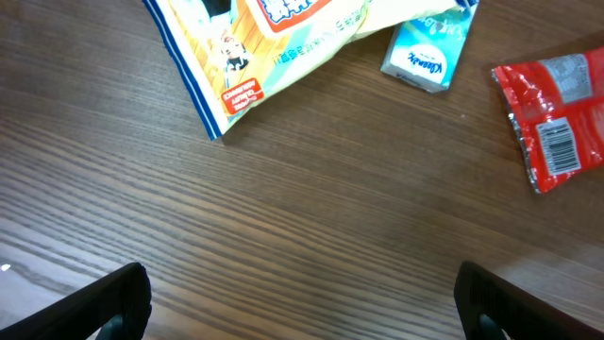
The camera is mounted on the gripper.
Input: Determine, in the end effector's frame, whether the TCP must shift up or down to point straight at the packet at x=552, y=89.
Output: up
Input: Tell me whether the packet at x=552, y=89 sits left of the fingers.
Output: no
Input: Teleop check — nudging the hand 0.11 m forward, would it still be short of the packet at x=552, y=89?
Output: yes
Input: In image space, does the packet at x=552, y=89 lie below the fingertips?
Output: no
